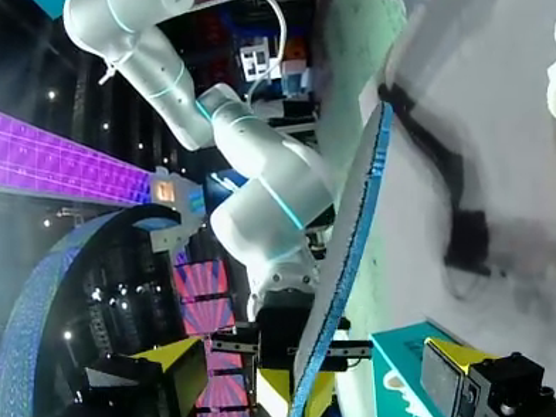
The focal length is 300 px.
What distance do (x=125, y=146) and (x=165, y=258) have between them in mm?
2967

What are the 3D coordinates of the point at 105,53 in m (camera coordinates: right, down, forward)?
(-0.260, -0.228, 0.343)

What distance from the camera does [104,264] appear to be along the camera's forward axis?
5.337 meters

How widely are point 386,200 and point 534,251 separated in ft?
1.729

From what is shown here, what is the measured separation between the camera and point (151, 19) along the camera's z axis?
32.1cm

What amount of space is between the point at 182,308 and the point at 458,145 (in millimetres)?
7655

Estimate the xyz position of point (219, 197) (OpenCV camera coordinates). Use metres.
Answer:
(-1.432, -0.269, 7.206)

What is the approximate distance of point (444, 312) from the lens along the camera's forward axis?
0.494 meters

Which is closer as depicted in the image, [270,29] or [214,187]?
[270,29]

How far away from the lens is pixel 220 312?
702.1 cm

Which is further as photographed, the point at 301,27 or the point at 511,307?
the point at 301,27

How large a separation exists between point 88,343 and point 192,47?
251.96 inches

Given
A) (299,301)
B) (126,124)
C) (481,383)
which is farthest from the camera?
(126,124)

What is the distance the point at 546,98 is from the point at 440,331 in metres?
0.488

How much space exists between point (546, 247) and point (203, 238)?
7.431 metres

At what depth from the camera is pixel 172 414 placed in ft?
0.248

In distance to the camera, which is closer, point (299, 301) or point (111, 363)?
point (111, 363)

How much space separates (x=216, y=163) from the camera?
7.259 metres

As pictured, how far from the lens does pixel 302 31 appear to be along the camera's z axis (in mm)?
5054

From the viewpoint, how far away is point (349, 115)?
370.1 centimetres

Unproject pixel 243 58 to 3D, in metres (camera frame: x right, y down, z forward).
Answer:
(-0.840, -3.192, 5.853)

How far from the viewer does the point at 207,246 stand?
7.281 metres

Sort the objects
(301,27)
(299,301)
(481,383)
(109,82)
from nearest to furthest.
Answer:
1. (481,383)
2. (299,301)
3. (301,27)
4. (109,82)
